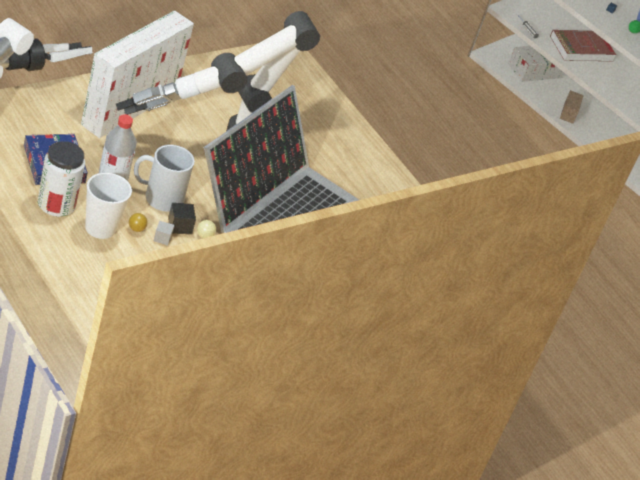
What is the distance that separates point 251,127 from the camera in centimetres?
358.1

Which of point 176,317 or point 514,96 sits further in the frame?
point 514,96

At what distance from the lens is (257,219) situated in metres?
3.608

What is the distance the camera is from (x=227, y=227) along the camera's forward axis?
11.683ft

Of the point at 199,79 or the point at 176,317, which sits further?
the point at 199,79

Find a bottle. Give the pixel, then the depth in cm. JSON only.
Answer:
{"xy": [119, 149], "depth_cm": 347.6}

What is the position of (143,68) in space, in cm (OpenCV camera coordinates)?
(-38.4, -37.4, 366.9)

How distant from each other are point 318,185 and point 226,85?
1.109 ft

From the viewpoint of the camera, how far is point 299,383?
124.67 inches

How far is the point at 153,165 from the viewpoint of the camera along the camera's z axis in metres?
3.527

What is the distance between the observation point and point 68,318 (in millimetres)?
3283

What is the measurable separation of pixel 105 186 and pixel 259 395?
61.9 cm

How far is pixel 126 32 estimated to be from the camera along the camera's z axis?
5006 millimetres

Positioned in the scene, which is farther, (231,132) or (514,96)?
(514,96)

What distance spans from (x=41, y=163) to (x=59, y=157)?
158mm

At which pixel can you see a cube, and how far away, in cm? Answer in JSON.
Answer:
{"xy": [163, 232], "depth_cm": 347.9}

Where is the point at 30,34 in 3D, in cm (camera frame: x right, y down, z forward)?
(-59.8, -42.4, 347.6)

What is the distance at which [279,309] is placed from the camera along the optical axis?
9.677 feet

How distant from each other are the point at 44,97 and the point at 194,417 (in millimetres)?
1021
